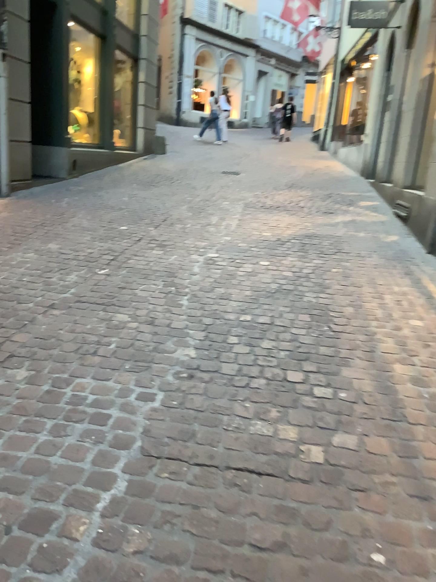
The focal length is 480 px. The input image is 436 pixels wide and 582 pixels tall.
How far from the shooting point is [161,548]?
1.36 metres

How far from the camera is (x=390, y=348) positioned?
263cm

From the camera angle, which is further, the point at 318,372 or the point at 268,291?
the point at 268,291

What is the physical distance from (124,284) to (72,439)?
1.70 metres

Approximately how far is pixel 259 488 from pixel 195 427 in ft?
1.27

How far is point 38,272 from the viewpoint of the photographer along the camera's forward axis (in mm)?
3498

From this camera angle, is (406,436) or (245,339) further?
(245,339)

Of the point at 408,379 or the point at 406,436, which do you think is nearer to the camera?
the point at 406,436

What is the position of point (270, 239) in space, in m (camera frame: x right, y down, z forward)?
(0.52, -0.45, 4.77)

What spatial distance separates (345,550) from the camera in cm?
138

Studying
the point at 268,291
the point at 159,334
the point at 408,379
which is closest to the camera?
the point at 408,379

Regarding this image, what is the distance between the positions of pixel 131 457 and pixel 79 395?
18.4 inches

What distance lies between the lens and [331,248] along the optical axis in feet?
15.0

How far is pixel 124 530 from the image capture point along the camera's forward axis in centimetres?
141

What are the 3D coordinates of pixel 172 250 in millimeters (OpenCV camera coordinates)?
(-391, -303, 4242)

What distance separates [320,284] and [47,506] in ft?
8.41

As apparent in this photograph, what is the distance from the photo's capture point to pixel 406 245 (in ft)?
16.0

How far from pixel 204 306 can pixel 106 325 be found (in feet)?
2.13

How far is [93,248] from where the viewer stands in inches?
164

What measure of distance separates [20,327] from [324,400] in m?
1.65

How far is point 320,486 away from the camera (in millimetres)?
1619

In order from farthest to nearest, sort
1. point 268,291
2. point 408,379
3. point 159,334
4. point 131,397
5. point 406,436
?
point 268,291, point 159,334, point 408,379, point 131,397, point 406,436

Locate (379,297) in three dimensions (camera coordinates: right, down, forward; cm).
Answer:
(113, 9, 336)
